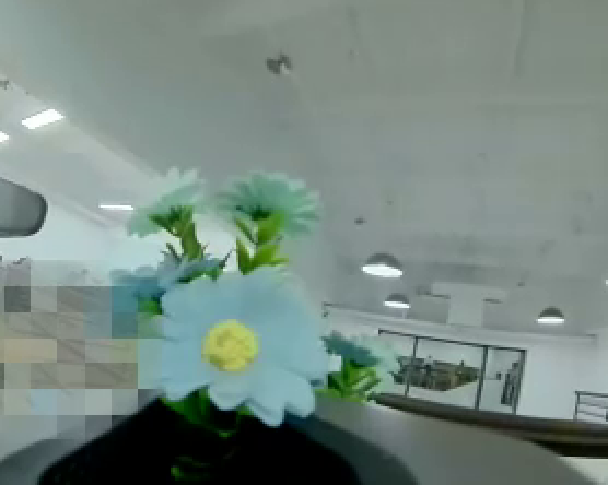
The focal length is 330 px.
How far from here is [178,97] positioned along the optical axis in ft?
8.620

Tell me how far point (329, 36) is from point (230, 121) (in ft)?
4.378

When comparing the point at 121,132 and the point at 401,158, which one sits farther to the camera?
the point at 401,158

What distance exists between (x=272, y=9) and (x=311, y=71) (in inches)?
29.72

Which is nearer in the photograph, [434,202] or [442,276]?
[434,202]

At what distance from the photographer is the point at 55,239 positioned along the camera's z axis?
19.154ft

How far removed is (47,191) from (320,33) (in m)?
7.059

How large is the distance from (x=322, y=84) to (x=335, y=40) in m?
0.552

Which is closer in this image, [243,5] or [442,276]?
[243,5]

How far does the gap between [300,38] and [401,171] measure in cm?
230.5

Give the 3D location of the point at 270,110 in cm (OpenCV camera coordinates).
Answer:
(-34.0, -151.1, 360.0)

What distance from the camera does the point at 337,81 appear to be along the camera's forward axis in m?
3.108

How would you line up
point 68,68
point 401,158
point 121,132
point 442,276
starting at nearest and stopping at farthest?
point 68,68 → point 121,132 → point 401,158 → point 442,276

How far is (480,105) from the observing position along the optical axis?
3108 mm

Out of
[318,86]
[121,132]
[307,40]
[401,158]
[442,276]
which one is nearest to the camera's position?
[121,132]

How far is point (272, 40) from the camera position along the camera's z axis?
2676 millimetres

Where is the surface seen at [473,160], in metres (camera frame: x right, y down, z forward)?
(2.047, -0.926, 3.874)

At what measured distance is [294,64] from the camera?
2.931 metres

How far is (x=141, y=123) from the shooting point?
2358mm

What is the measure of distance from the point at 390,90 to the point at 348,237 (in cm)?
367.9

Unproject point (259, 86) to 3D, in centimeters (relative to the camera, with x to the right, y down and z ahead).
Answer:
(-41.4, -165.4, 325.5)

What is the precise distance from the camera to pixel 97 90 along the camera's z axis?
1.924 meters

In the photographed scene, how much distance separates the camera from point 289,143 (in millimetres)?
4169
